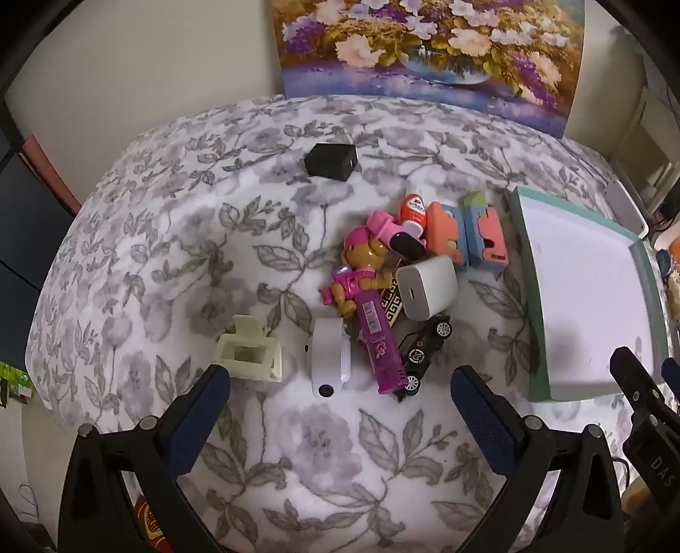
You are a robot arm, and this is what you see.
Looking at the spot at [344, 503] and the spot at [497, 107], what sits nearer the lens is the spot at [344, 503].
The distance from the spot at [257, 502] to the spot at [333, 134] is 44.3 cm.
In terms of distance to the camera, between the spot at [257, 502] and the spot at [122, 295] the larger belongs to the spot at [122, 295].
The distance between the camera and the spot at [357, 102] comes out to 37.8 cm.
